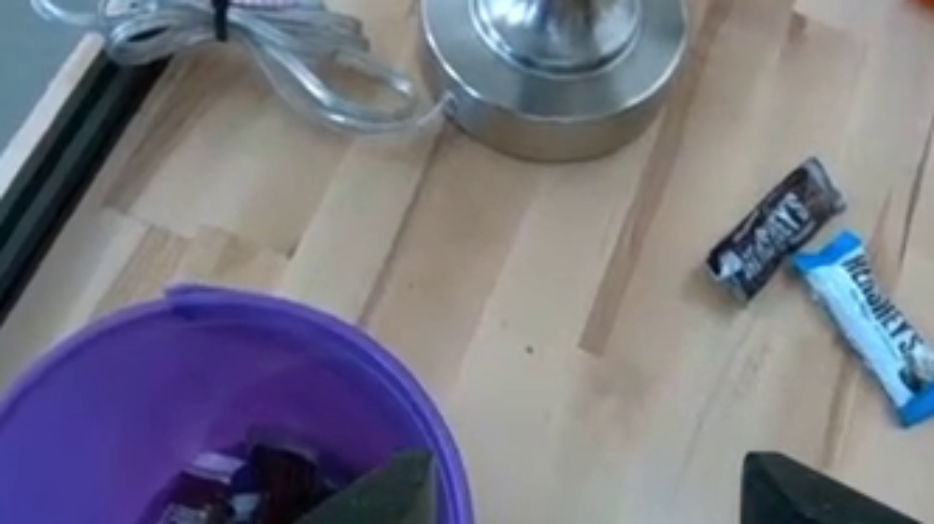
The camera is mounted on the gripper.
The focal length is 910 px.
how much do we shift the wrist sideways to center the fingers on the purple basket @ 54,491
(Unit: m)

left 0.157

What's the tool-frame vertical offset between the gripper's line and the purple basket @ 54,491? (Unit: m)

down 0.092

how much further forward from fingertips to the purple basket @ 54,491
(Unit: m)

0.158

